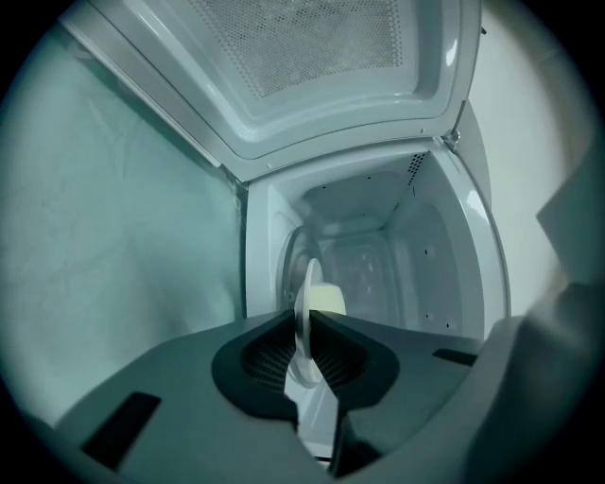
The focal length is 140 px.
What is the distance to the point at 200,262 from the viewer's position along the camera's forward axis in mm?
108

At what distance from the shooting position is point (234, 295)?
0.447 feet

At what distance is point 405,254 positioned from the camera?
0.257 m

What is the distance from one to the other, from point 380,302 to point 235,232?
1.142ft

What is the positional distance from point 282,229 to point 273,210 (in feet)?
0.077

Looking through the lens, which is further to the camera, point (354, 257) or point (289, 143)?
point (354, 257)

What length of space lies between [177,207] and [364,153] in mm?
174

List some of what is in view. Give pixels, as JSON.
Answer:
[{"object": "white plate", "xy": [306, 292]}]

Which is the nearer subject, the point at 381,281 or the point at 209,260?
the point at 209,260

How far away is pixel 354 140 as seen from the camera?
0.108 m

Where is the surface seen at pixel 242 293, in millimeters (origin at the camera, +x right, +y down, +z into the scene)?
(-67, 57, 146)

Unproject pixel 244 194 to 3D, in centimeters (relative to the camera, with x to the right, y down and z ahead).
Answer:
(-7.6, -6.3, 17.4)

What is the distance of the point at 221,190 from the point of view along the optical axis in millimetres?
141

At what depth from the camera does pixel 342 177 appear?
147 mm

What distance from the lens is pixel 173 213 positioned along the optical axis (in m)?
0.088

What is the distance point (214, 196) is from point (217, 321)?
124mm

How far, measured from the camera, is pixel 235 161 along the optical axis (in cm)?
12.3

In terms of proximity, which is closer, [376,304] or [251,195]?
[251,195]
